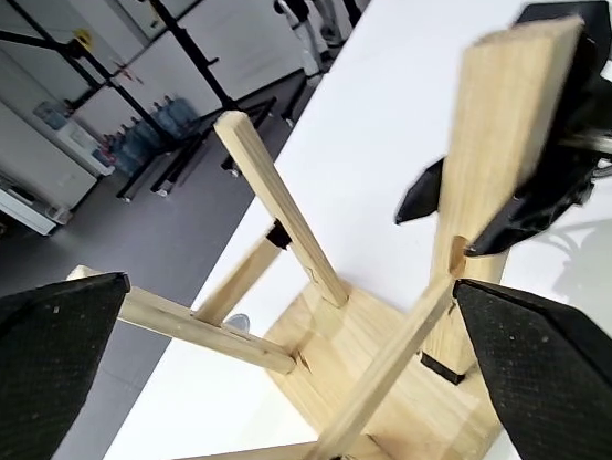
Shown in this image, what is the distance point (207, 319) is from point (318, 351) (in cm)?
13.0

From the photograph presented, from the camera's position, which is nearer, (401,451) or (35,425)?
(35,425)

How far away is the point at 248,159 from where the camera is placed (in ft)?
0.689

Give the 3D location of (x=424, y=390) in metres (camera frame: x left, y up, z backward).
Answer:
(-0.095, -0.128, -0.260)

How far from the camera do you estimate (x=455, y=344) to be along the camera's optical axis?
0.228 m

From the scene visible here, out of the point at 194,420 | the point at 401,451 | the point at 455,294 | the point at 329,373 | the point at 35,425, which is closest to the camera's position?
the point at 35,425

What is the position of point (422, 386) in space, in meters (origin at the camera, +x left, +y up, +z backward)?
(-0.094, -0.126, -0.263)

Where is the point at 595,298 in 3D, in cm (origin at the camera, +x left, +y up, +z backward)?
(-23.1, -5.4, -26.8)

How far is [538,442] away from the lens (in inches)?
2.47

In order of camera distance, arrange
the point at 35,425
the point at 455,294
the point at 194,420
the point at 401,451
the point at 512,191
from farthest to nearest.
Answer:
the point at 194,420
the point at 401,451
the point at 512,191
the point at 455,294
the point at 35,425

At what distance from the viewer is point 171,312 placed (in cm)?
22.9

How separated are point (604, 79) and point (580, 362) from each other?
8.08 inches

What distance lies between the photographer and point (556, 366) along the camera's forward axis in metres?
0.060

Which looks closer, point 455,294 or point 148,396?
point 455,294

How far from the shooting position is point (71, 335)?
0.234ft

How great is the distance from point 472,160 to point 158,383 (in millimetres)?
496

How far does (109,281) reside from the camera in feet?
0.286

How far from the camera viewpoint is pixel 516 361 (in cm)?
7.0

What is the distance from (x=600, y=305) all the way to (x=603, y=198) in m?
0.113

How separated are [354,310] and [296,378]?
9.2cm

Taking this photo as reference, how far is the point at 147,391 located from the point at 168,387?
4.5 centimetres

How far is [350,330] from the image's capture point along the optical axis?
33.5 cm

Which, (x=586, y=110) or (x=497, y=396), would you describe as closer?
(x=497, y=396)
